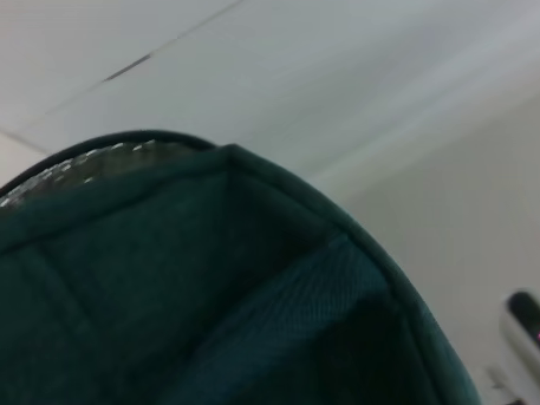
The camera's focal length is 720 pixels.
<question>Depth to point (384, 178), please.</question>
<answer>176cm.</answer>
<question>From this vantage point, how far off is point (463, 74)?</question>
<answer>120cm.</answer>
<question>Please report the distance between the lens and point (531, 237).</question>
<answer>172cm.</answer>
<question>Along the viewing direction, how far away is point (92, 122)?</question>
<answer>70cm.</answer>
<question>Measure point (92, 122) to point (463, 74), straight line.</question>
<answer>72cm.</answer>
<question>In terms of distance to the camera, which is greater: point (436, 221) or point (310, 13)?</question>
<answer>Point (436, 221).</answer>
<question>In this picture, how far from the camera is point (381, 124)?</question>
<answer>124cm.</answer>
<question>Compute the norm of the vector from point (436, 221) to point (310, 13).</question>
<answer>113cm.</answer>
